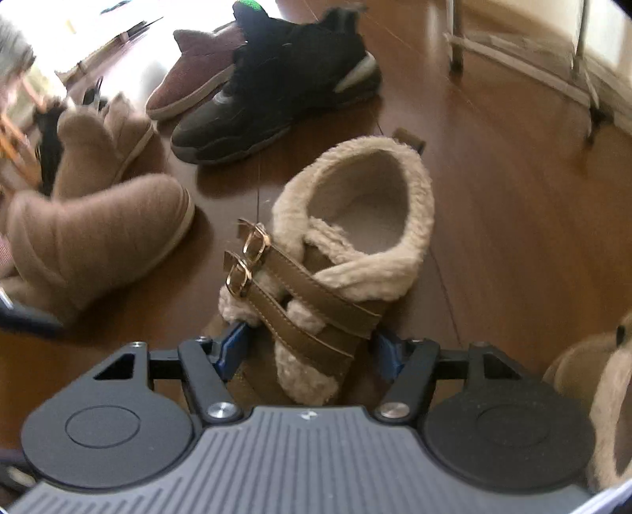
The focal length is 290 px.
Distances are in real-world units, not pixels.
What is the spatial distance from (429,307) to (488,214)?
0.388 feet

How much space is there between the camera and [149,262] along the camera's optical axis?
9.92 inches

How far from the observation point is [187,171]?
1.149 ft

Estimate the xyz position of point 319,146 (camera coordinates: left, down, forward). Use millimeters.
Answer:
(-13, -132, 325)

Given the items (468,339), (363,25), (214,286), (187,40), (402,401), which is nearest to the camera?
(402,401)

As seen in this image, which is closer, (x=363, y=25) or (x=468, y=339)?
(x=468, y=339)

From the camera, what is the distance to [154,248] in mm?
247

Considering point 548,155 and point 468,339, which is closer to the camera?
point 468,339

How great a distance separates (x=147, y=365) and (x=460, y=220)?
0.266m

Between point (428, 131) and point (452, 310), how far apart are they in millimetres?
227

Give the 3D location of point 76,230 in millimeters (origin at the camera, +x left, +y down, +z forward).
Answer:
(204, -26, 198)

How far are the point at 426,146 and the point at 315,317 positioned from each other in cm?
28.0

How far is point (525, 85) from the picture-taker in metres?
0.349

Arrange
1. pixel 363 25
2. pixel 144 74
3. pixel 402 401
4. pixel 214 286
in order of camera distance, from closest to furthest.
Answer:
1. pixel 402 401
2. pixel 214 286
3. pixel 363 25
4. pixel 144 74

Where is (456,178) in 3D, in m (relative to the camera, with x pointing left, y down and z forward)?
(-0.155, -0.085, 0.272)

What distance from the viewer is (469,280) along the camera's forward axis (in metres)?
0.218

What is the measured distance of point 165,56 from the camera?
2.598 ft

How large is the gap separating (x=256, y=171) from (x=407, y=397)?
30.0cm

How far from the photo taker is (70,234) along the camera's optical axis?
19.5cm

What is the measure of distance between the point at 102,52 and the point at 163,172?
3.113 meters

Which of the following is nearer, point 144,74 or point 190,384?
point 190,384

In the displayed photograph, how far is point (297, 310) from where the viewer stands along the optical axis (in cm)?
10.8

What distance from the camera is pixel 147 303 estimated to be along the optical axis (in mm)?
261
